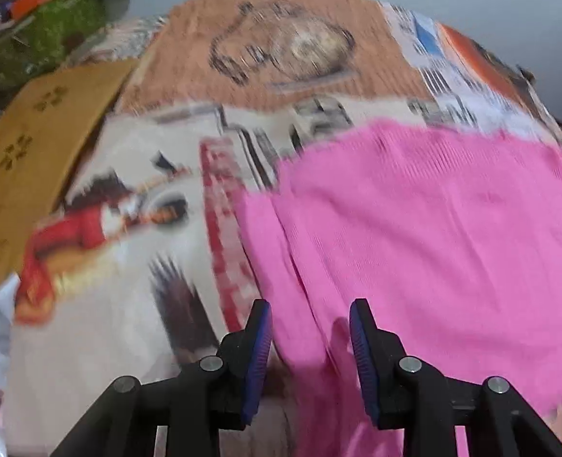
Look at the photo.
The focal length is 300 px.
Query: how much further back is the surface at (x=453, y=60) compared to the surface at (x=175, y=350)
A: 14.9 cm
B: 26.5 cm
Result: B
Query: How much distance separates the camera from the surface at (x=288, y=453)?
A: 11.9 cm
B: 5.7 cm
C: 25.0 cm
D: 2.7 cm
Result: A
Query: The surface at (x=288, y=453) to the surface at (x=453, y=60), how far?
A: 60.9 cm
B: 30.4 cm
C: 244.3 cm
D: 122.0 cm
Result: A
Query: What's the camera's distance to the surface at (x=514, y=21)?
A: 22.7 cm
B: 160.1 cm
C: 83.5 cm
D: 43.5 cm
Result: C
